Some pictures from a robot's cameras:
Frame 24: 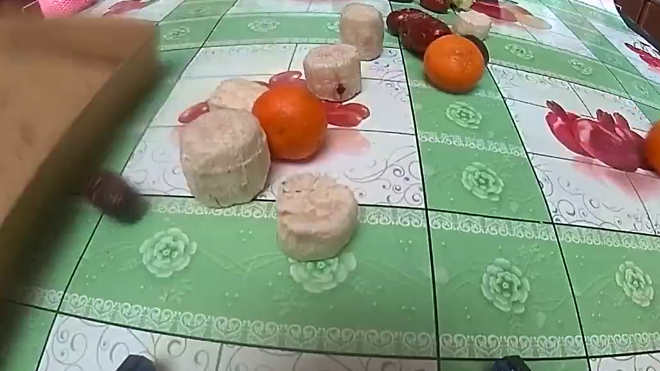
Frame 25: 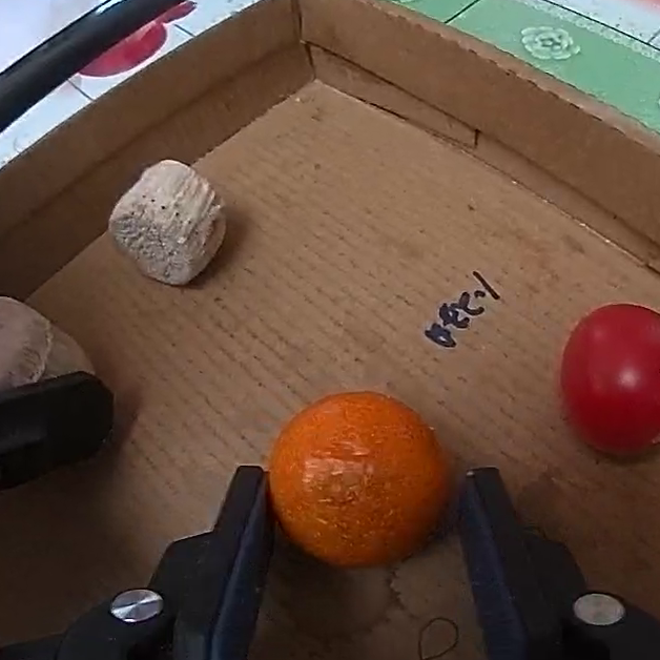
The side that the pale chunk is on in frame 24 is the left.
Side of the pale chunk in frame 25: left.
